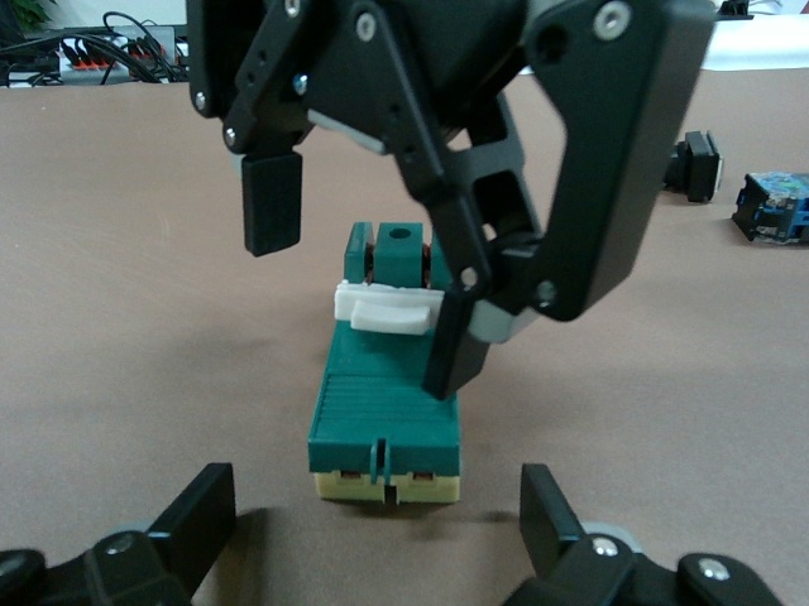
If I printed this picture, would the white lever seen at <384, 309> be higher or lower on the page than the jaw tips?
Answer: Higher.
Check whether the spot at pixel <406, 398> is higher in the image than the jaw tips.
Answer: Yes.
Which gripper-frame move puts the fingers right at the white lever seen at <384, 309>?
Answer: 0.3 cm right, then 6.3 cm up, then 0.7 cm back.
